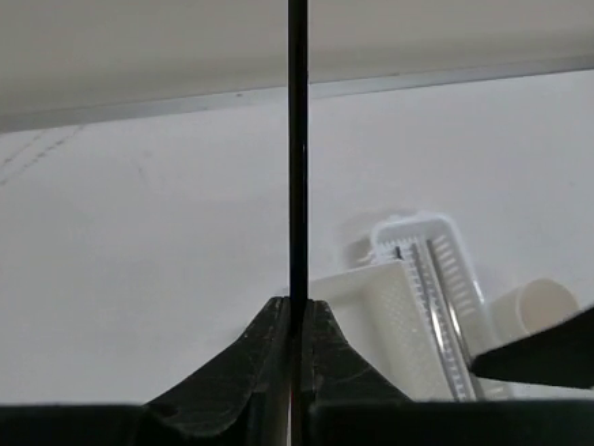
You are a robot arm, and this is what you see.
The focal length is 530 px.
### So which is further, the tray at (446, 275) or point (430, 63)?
point (430, 63)

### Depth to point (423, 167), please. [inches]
approximately 25.5in

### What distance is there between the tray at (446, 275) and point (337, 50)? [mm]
approximately 297mm

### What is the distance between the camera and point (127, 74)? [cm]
approximately 57.8cm

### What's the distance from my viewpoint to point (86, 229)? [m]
approximately 0.525m

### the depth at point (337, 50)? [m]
approximately 0.651m

